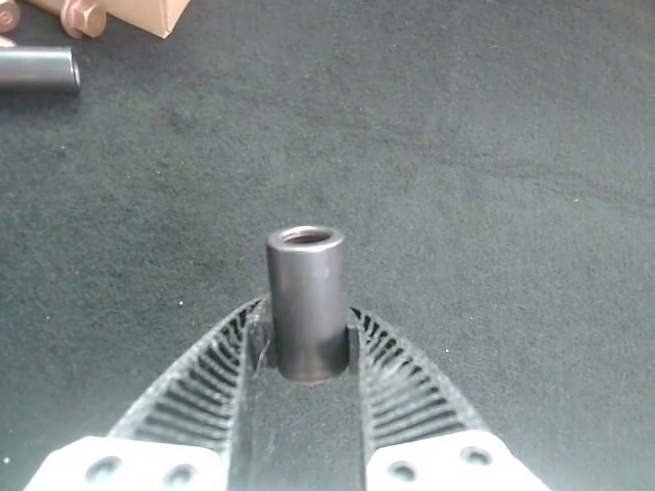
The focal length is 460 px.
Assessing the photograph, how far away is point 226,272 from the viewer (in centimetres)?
19.8

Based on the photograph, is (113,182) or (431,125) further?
(431,125)

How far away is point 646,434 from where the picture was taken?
22.9 centimetres

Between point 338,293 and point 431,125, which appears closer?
point 338,293

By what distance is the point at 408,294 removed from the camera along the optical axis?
217 millimetres

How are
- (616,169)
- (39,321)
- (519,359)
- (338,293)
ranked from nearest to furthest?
(338,293) → (39,321) → (519,359) → (616,169)

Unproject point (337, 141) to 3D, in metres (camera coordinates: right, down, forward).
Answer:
(0.007, -0.049, 0.235)

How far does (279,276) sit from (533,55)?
266 millimetres

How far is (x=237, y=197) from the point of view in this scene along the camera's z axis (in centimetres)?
21.0

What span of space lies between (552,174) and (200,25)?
20.8 centimetres

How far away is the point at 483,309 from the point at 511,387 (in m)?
0.037

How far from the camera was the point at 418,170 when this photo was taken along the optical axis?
242mm

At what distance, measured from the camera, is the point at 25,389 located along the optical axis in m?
0.166

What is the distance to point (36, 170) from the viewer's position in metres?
0.191

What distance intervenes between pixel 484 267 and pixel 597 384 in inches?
3.11

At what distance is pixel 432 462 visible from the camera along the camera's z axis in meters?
0.076

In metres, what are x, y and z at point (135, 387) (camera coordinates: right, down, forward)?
(-0.070, 0.056, 0.175)

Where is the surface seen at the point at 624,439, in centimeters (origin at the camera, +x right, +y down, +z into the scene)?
(14.6, 9.7, 22.5)

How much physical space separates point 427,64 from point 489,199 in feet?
0.285

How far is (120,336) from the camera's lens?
0.590 feet

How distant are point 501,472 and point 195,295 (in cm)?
14.3

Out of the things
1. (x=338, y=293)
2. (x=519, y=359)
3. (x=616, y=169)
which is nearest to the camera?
(x=338, y=293)

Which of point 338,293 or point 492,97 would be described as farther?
point 492,97
